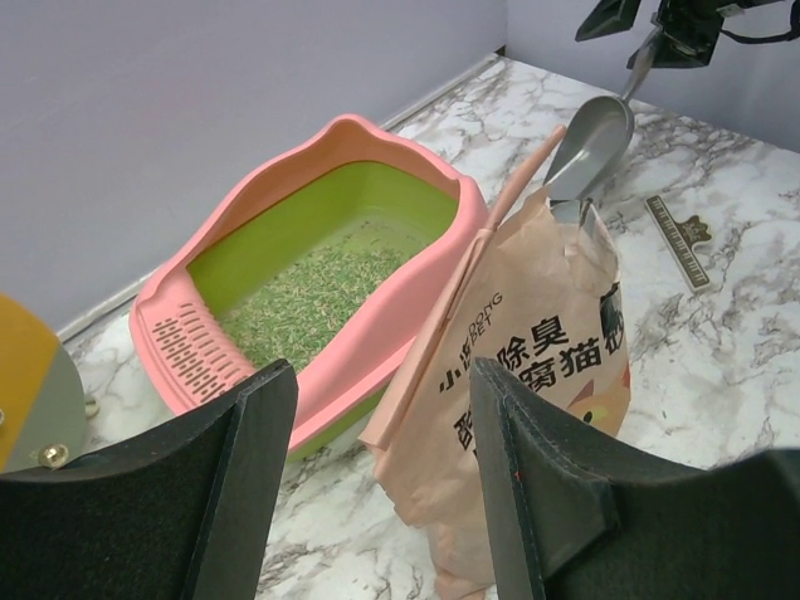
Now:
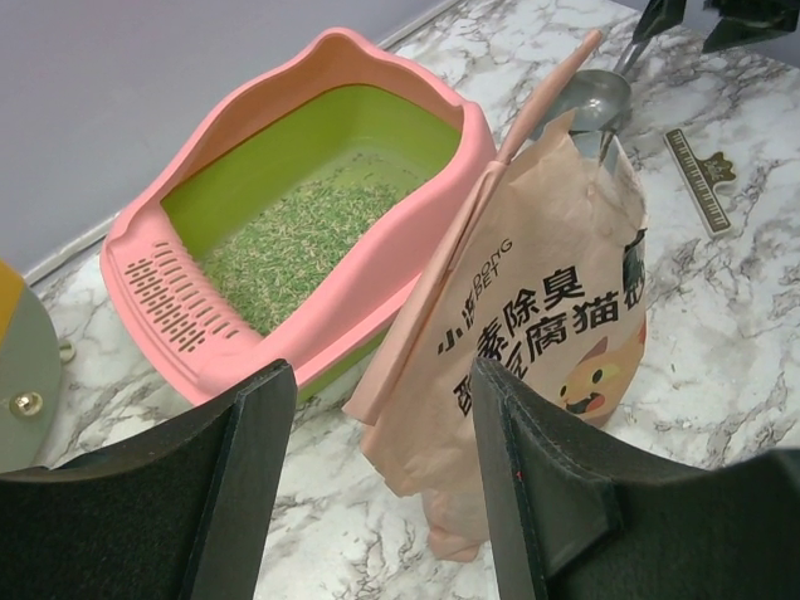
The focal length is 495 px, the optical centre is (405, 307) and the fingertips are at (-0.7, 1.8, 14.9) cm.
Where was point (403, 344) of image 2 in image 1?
[410, 380]
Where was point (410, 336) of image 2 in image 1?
[416, 373]
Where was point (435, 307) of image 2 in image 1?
[436, 350]
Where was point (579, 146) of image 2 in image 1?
[557, 214]
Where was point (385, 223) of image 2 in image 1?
[391, 283]
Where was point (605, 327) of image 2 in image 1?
[590, 371]
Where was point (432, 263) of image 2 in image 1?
[432, 314]
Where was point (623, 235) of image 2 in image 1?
[602, 289]
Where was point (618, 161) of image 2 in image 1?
[595, 226]
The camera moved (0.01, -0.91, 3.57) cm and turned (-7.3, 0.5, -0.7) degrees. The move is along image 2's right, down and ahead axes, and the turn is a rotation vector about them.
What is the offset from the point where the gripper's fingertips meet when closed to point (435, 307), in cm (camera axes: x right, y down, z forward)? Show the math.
Same point in image 1: (436, 350)
Lens distortion: small
With the camera's turn undone = (436, 350) rotated by (7.3, -0.5, 0.7) degrees = (431, 287)
Shift in y = 287 - 307 = -20 px
Pixels from centre = 287 - 307 = -20 px
Depth = (focal length * move down - pixels from centre * move ahead) / shift = (495 * (-0.91) - (-20) * 3.57) / (-20) = (-450.45 - (-71.4)) / (-20) = -379.05 / (-20) = 19.0 cm
Right of the camera = (x - centre x) * depth / focal length = (435 - 405) * 19.0 / 495 = 1.2 cm
Down from the camera = (y - centre y) * depth / focal length = (307 - 307) * 19.0 / 495 = 0.0 cm
Offset = (right, down, depth) - fingertips = (1.2, 0.0, 19.0) - (-0.7, 1.8, 14.9) = (1.9, -1.8, 4.1) cm
Would closing now pinch that exact spot? no
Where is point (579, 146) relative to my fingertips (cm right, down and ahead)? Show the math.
Same point in image 1: (557, 214)
Lens distortion: small, but the point shifts too little to triangulate reliably
Depth ~ 23.7 cm
Right of the camera = (x - centre x) * depth / focal length = (579 - 405) * 23.7 / 495 = 8.3 cm
Down from the camera = (y - centre y) * depth / focal length = (146 - 307) * 23.7 / 495 = -7.7 cm
Offset = (right, down, depth) - fingertips = (8.3, -7.7, 23.7) - (-0.7, 1.8, 14.9) = (9.0, -9.5, 8.8) cm
Would closing now pinch that exact spot? no
